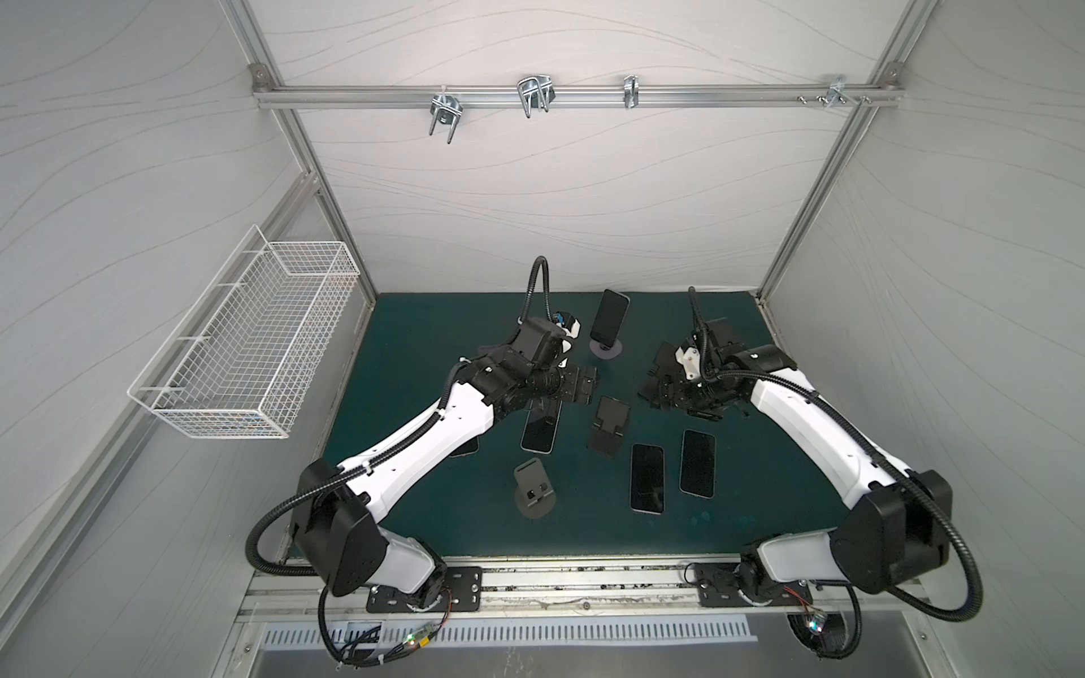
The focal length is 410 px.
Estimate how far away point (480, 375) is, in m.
0.555
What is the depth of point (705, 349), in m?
0.666
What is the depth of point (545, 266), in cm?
65.4
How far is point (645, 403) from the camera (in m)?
1.022
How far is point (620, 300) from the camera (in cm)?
100.1
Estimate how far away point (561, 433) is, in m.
0.951
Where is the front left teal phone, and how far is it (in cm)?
(696, 448), 92.2 cm
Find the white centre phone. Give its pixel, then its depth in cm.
(530, 439), 93.4 cm
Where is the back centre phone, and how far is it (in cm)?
(613, 308), 100.8 cm
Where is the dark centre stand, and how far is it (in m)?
(608, 429), 0.915 m
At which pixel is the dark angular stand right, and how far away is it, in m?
(659, 385), 0.762 m
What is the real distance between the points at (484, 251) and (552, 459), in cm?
59.8
